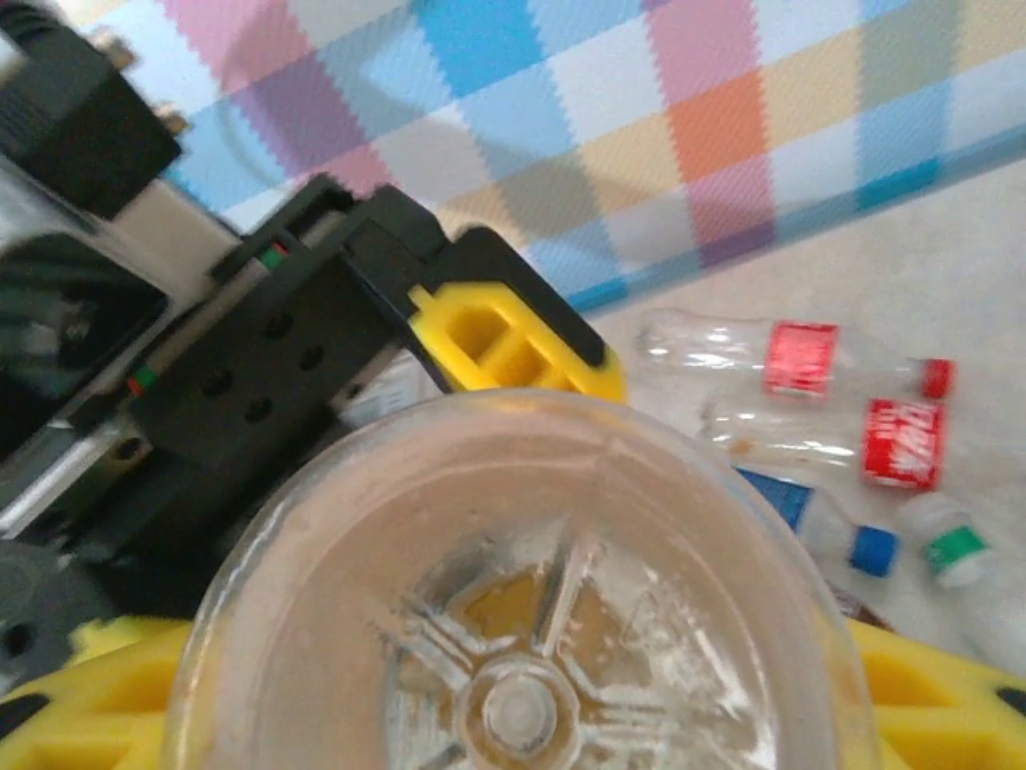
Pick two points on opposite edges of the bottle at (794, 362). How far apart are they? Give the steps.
Real size ~ 5.7 cm
Endpoints: (791, 393), (798, 323)
Size in the image = sqrt((798 - 791)**2 + (393 - 323)**2) = 70 px
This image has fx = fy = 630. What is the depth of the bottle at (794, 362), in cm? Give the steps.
Depth = focal length * real size / size in the image = 630 * 5.7 / 70 = 51.3 cm
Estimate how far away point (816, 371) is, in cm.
48.7
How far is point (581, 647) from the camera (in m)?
0.061
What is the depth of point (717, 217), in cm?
68.0
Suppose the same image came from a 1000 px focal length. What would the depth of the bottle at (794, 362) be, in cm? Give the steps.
Depth = focal length * real size / size in the image = 1000 * 5.7 / 70 = 81.4 cm
